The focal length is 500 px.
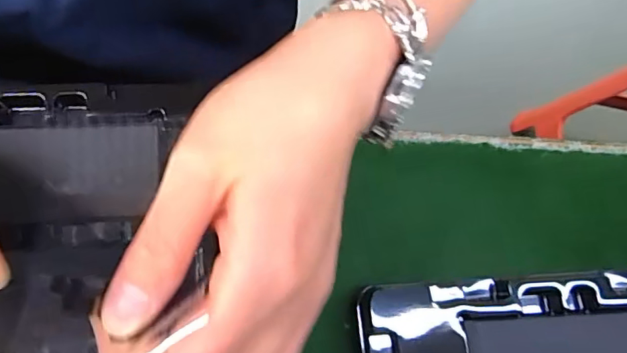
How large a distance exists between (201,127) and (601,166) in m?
0.29

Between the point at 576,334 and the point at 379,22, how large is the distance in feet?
0.67

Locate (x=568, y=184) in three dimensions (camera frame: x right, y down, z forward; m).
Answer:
(0.157, 0.006, 0.348)

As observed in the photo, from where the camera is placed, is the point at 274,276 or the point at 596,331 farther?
the point at 596,331

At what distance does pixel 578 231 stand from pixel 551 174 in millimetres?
39

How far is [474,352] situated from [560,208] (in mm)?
114

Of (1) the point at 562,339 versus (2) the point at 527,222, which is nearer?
(1) the point at 562,339

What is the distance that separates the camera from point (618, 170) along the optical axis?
1.167ft

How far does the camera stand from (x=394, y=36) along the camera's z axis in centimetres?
22.3

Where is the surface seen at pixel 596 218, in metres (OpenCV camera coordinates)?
(0.171, 0.027, 0.341)

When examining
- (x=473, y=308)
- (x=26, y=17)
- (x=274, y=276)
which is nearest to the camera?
(x=274, y=276)

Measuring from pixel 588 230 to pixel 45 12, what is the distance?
1.074 feet

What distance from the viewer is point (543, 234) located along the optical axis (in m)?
0.33

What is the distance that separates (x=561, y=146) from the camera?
1.145 ft

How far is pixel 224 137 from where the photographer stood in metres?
0.16

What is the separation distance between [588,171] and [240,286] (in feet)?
0.94

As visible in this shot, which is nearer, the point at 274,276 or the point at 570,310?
the point at 274,276

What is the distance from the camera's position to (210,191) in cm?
15.4

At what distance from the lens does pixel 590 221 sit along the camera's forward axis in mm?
340

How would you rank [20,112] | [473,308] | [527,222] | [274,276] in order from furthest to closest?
[527,222] > [473,308] > [20,112] > [274,276]

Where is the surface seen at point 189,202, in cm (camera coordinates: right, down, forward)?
(-3.9, 0.8, 15.2)

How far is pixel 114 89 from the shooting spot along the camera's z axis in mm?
250

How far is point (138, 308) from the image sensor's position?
14.8cm
